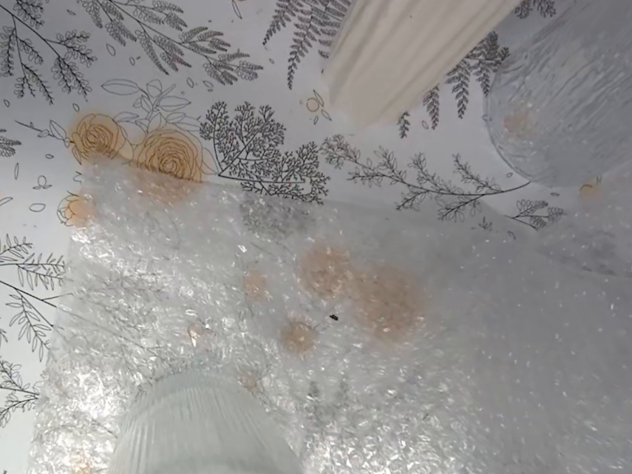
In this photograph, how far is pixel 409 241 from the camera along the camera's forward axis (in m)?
0.310

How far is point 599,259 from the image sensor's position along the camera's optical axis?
1.117 feet

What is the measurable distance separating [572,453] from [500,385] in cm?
5.6

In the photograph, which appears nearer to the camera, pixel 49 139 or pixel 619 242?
pixel 49 139

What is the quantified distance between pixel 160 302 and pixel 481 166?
0.205 metres

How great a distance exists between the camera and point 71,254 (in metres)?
0.255

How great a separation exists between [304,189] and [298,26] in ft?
0.299

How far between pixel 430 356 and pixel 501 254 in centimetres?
7.2

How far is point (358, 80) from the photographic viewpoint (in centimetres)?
28.2

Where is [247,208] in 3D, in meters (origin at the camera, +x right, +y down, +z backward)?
(-0.040, -0.014, -0.287)

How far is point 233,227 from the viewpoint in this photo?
0.927ft

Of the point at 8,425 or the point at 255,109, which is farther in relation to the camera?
the point at 255,109

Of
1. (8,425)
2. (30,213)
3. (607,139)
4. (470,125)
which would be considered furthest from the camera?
(470,125)

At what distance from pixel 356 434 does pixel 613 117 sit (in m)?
0.192

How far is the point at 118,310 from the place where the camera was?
0.840 ft

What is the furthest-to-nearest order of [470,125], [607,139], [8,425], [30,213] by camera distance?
[470,125] > [607,139] > [30,213] > [8,425]

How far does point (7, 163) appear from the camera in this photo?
0.254m

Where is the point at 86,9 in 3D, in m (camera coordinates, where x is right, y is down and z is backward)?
(-0.132, -0.120, -0.282)

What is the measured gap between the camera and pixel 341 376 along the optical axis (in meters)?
0.284

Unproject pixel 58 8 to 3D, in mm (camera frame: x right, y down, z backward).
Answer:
(-146, -120, -278)

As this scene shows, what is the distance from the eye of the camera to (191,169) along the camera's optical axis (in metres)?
0.282

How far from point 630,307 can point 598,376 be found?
1.76 inches
